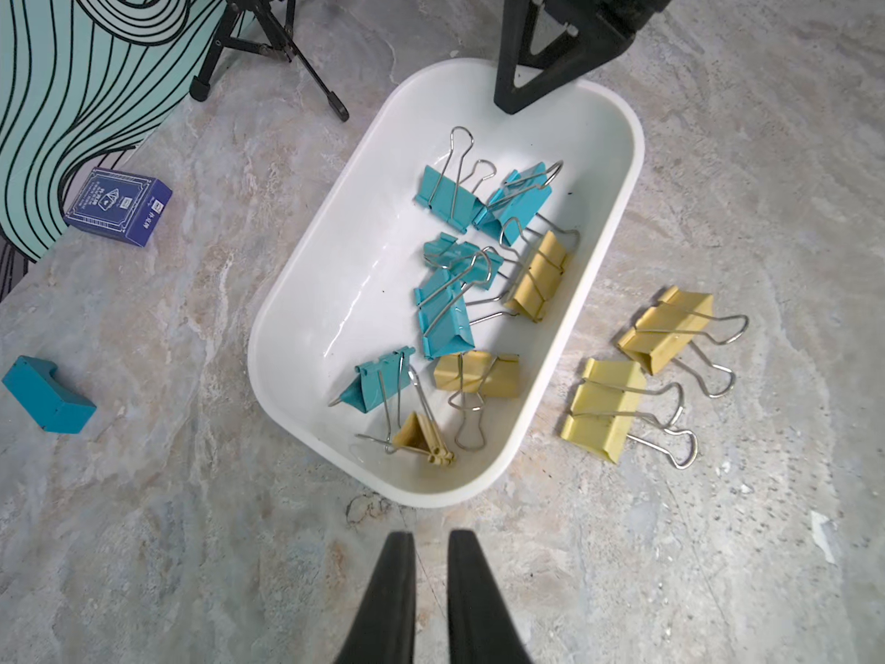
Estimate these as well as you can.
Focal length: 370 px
Prompt: To tow the teal binder clip near column 375, row 383 farther from the yellow binder clip near column 611, row 390, which way should the robot drag it, left or right? Return JSON.
Response: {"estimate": "left"}

Prompt: Someone behind the camera has a finger on the yellow binder clip near column 611, row 390. Should I tell them to slide it left or right to reach the teal binder clip near column 375, row 383? Return JSON.
Response: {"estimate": "left"}

Prompt: To grab the storage box near column 121, row 201, should the gripper move toward the left or right side of the image? Return JSON.
Response: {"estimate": "left"}

